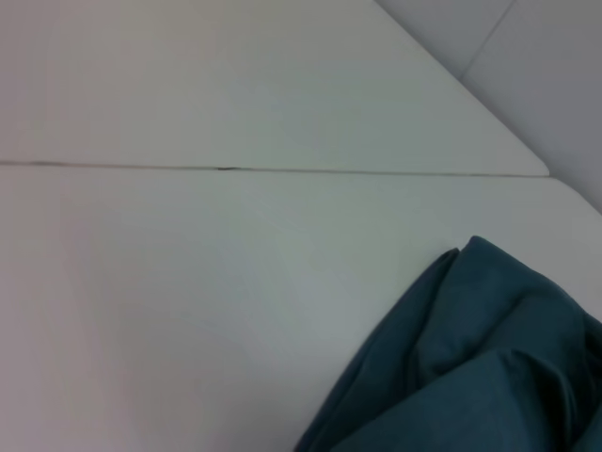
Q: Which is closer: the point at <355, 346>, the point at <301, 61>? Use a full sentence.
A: Weighing the point at <355, 346> against the point at <301, 61> for camera distance, the nearer is the point at <355, 346>.
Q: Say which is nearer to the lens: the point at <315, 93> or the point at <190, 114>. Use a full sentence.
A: Between the point at <315, 93> and the point at <190, 114>, the one that comes first in depth is the point at <190, 114>.
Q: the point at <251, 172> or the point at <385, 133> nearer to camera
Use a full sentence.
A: In this photo, of the point at <251, 172> and the point at <385, 133>, the one closer to the camera is the point at <251, 172>.
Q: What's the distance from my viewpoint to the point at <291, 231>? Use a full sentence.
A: Relative to the camera, the point at <291, 231> sits at a depth of 34.6 centimetres.
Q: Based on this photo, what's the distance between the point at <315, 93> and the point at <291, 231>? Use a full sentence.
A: Measured point to point, the point at <315, 93> and the point at <291, 231> are 21.1 centimetres apart.
